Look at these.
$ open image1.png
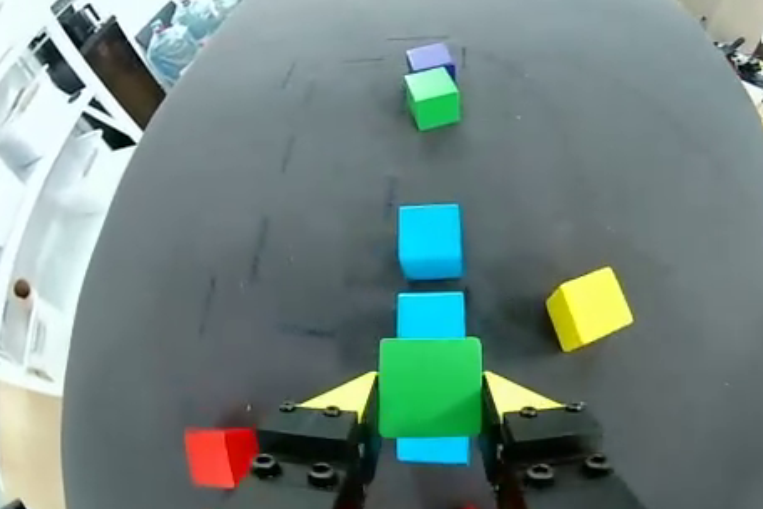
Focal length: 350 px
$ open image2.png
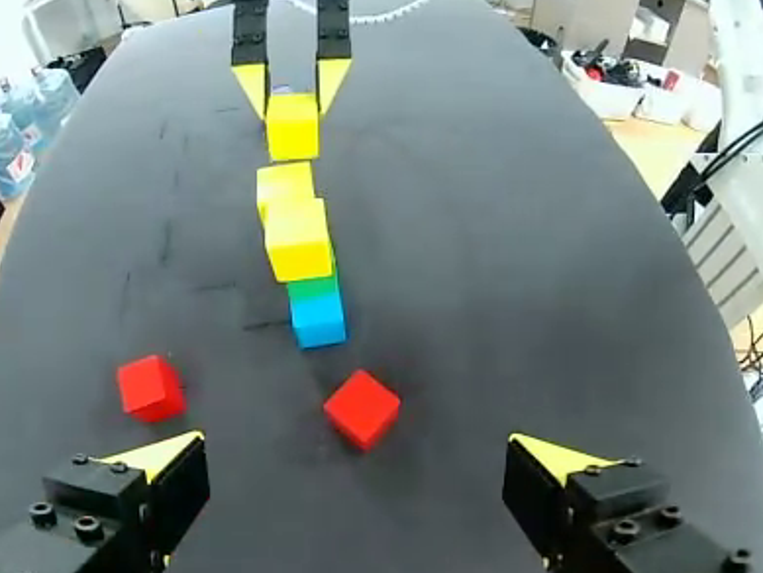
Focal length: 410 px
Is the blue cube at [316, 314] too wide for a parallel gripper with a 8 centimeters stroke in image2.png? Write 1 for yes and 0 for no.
0
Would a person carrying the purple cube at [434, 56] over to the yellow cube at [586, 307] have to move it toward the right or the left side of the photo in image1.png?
right
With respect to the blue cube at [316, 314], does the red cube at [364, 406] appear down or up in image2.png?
down
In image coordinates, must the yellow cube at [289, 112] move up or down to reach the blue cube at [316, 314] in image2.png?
down
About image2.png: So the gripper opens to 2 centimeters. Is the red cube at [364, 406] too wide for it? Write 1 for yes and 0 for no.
1
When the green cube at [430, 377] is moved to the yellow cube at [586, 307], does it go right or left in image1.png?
right
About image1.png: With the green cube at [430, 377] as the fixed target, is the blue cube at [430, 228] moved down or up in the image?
down
